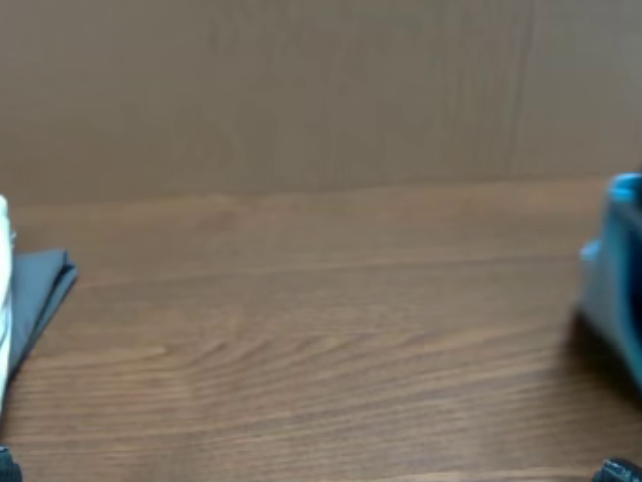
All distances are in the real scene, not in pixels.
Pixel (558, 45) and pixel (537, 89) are 0.042 m apart.
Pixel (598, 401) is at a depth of 0.336 m.
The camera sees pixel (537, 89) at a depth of 0.578 m.
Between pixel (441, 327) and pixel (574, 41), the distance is 0.324 m.
